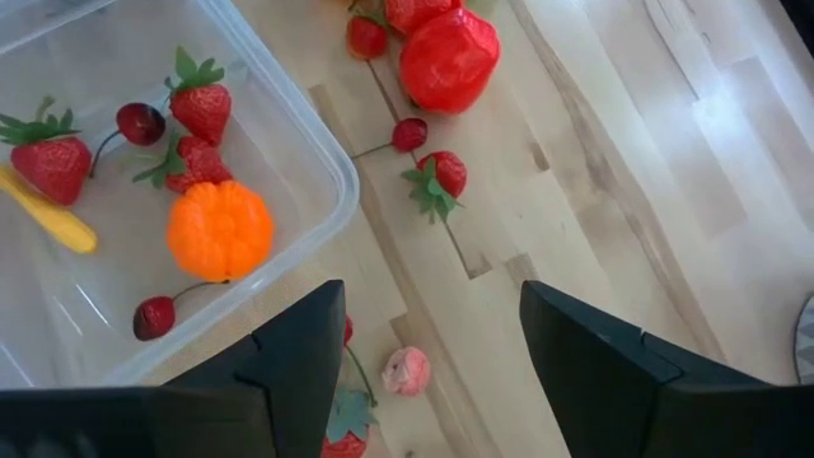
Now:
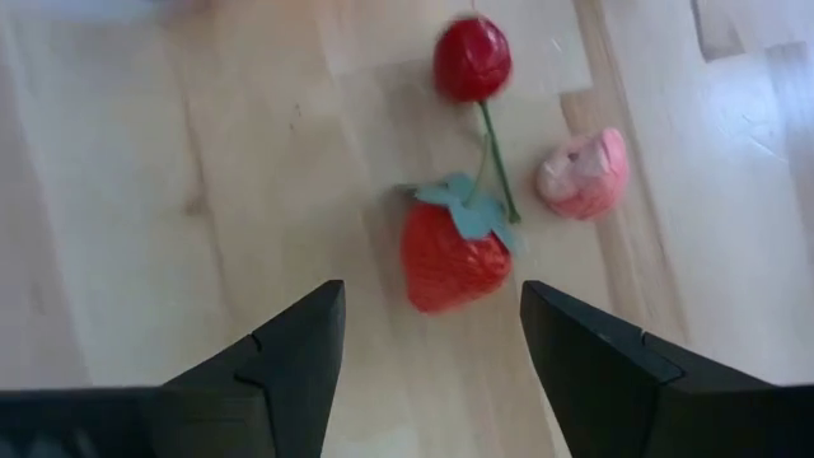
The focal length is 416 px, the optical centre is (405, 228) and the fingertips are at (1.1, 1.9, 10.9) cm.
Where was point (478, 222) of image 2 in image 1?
[342, 427]
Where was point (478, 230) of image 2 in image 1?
[340, 434]
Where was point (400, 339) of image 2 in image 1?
out of view
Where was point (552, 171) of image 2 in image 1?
[385, 377]
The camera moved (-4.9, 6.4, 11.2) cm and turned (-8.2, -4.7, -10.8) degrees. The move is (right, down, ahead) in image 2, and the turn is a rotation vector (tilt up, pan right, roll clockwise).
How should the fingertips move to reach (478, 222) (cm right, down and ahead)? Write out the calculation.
Same point in image 1: (342, 427)
Lens distortion: small
Corrected for the turn = (342, 427) rotated by (8.2, 4.7, 10.8) degrees = (350, 346)
Shift in x = 350 - 478 = -128 px
Pixels from centre = 350 - 405 = -55 px
Depth = (focal length × move right - pixels from centre × move ahead) / shift = (416 × (-4.9) - (-55) × 11.2) / (-128) = (-2038.4 - (-616)) / (-128) = -1422.4 / (-128) = 11.1 cm
Right of the camera = (x - centre x) × depth / focal length = (478 - 405) × 11.1 / 416 = 1.9 cm
Down from the camera = (y - centre y) × depth / focal length = (222 - 228) × 11.1 / 416 = -0.2 cm
From the fingertips = (right, down, depth) - fingertips = (1.9, -0.2, 11.1) - (1.1, 1.9, 10.9) = (0.8, -2.1, 0.2) cm
Between the fingers? no
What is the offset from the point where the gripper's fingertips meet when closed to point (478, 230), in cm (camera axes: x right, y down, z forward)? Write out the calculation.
Same point in image 1: (340, 434)
Lens distortion: small
Corrected for the turn = (340, 434) rotated by (8.2, 4.7, 10.8) degrees = (348, 351)
Shift in x = 348 - 478 = -130 px
Pixels from centre = 348 - 405 = -57 px
Depth = (focal length × move right - pixels from centre × move ahead) / shift = (416 × (-4.9) - (-57) × 11.2) / (-130) = (-2038.4 - (-638.4)) / (-130) = -1400 / (-130) = 10.8 cm
Right of the camera = (x - centre x) × depth / focal length = (478 - 405) × 10.8 / 416 = 1.9 cm
Down from the camera = (y - centre y) × depth / focal length = (230 - 228) × 10.8 / 416 = 0.1 cm
From the fingertips = (right, down, depth) - fingertips = (1.9, 0.1, 10.8) - (1.1, 1.9, 10.9) = (0.8, -1.8, -0.1) cm
Between the fingers? maybe
